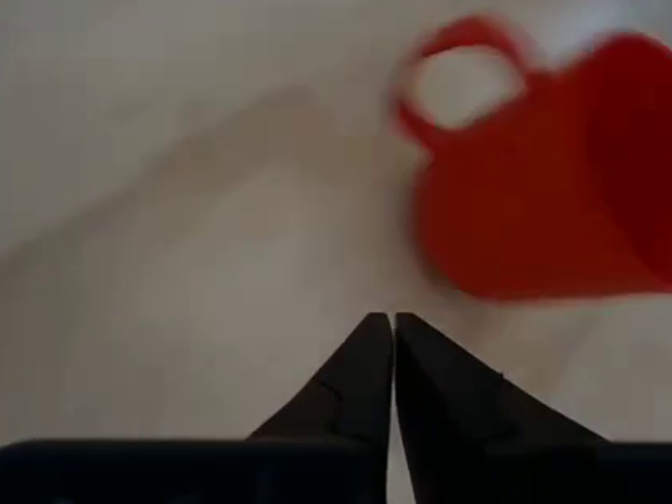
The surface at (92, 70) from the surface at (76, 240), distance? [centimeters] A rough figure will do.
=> Roughly 6 centimeters
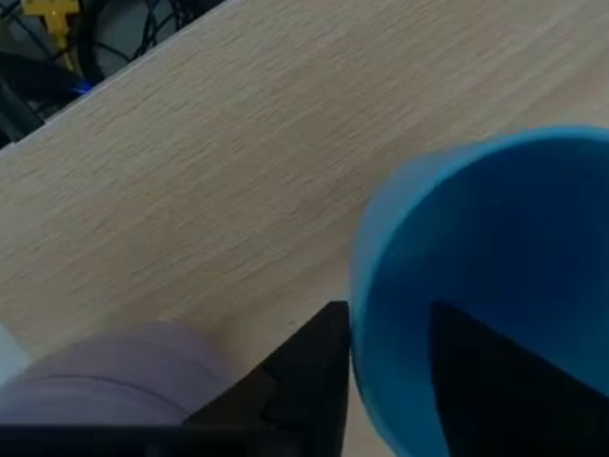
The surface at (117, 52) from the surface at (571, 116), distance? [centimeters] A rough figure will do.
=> Roughly 111 centimeters
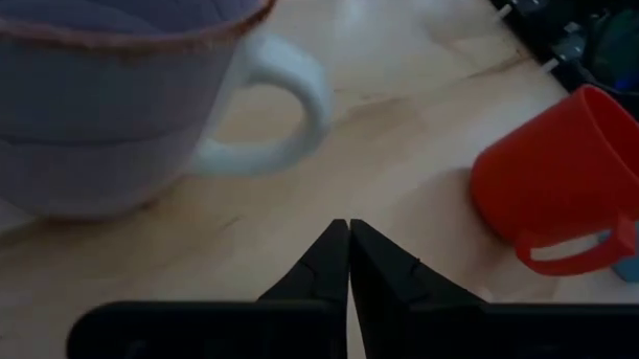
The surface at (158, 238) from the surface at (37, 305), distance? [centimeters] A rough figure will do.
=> Roughly 4 centimeters
